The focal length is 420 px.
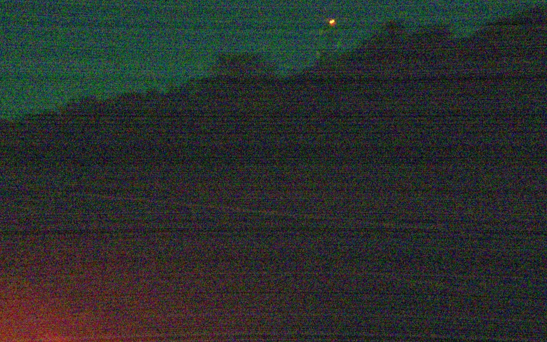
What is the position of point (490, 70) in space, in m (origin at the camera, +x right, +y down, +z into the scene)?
(17.13, -7.72, 32.92)

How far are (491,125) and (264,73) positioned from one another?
3316 centimetres

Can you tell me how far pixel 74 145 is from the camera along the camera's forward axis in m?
75.3

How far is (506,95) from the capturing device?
37415 mm

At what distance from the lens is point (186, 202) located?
14.1 metres

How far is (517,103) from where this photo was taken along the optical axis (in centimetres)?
3203

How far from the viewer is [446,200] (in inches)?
377

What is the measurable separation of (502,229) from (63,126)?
81015mm

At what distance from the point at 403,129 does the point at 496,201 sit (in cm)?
3028

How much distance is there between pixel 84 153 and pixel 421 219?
78.2 meters

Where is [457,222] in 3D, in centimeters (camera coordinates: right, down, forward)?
(396, 108, 907)

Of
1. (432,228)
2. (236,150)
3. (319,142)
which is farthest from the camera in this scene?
(236,150)

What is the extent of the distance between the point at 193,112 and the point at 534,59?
39211 mm

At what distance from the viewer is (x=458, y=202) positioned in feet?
30.9

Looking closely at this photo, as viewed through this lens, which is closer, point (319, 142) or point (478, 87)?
point (478, 87)

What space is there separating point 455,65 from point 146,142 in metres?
44.0

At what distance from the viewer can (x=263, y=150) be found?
163 feet

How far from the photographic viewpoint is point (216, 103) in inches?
2167

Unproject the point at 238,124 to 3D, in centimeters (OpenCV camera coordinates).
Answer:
(-416, -532, 4955)

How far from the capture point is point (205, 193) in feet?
50.3

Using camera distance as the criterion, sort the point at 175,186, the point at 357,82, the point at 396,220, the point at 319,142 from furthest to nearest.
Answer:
the point at 357,82 > the point at 319,142 > the point at 175,186 > the point at 396,220

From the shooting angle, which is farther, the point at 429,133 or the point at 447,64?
the point at 447,64

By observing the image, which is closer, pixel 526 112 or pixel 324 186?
pixel 324 186
